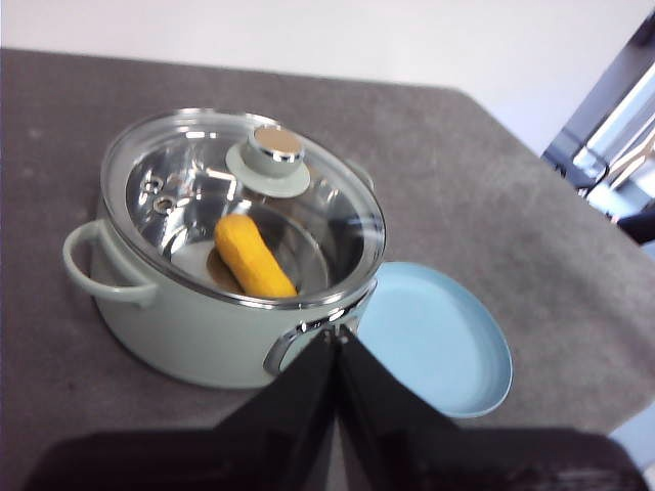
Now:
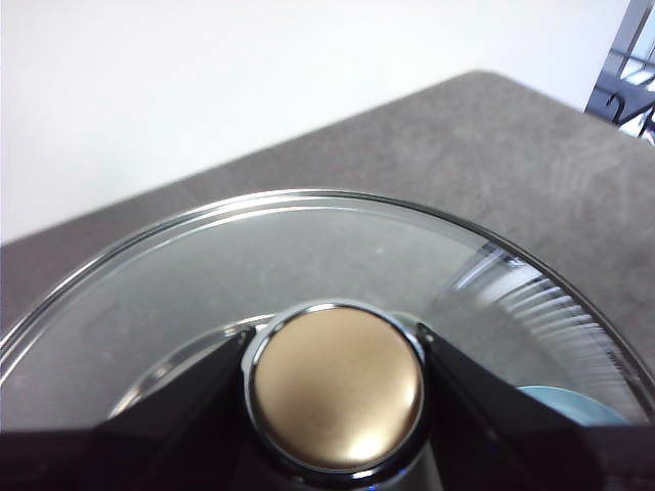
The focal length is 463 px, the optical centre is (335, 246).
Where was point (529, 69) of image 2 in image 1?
[497, 109]
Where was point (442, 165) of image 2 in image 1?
[407, 135]
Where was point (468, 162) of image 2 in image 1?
[427, 141]
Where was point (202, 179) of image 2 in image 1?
[215, 72]
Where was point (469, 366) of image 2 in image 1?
on the gripper
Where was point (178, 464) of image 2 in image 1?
on the gripper
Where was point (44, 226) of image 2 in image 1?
[77, 53]
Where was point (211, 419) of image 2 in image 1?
on the gripper
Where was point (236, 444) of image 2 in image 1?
on the gripper
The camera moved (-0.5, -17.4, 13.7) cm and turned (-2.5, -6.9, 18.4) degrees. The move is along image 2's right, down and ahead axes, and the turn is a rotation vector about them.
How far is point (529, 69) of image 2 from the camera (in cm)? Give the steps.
Same point in image 1: (497, 109)
Lens distortion: small
With the camera's turn undone = (497, 109) rotated by (2.5, 6.9, -18.4) degrees = (506, 24)
Shift in y = 24 - 69 = -45 px
Pixels from centre = 24 - 246 = -222 px
Depth = (focal length * move down - pixels from centre * move ahead) / shift = (463 * (-17.4) - (-222) * 13.7) / (-45) = (-8056.2 - (-3041.4)) / (-45) = -5014.8 / (-45) = 111.4 cm
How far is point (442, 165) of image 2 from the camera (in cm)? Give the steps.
Same point in image 1: (407, 135)
Lens distortion: small
With the camera's turn undone = (407, 135) rotated by (2.5, 6.9, -18.4) degrees = (422, 84)
Shift in y = 84 - 165 = -81 px
Pixels from centre = 84 - 246 = -162 px
Depth = (focal length * move down - pixels from centre * move ahead) / shift = (463 * (-17.4) - (-162) * 13.7) / (-81) = (-8056.2 - (-2219.4)) / (-81) = -5836.8 / (-81) = 72.1 cm
